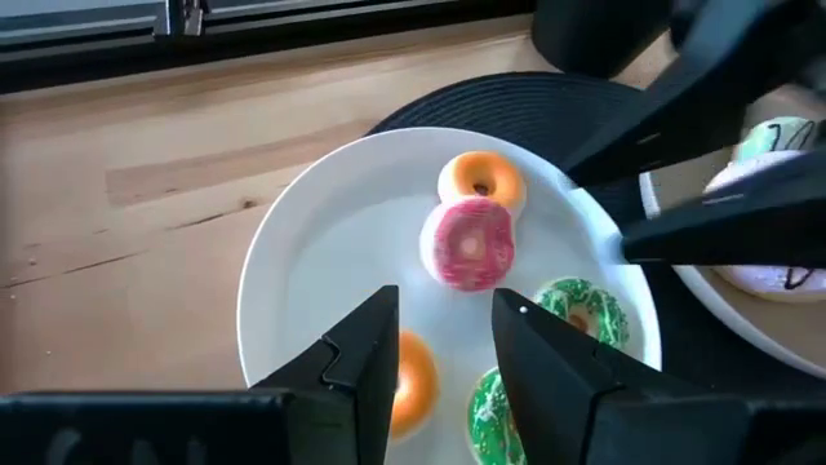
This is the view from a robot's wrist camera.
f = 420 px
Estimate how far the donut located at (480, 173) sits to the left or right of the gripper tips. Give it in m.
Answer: 0.026 meters to the right
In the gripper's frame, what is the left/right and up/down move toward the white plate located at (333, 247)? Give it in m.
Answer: 0.054 meters to the left, 0.025 meters down
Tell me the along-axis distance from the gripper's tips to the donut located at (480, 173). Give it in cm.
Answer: Approx. 13.7 centimeters
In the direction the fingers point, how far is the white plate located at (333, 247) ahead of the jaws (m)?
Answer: Approx. 0.108 meters
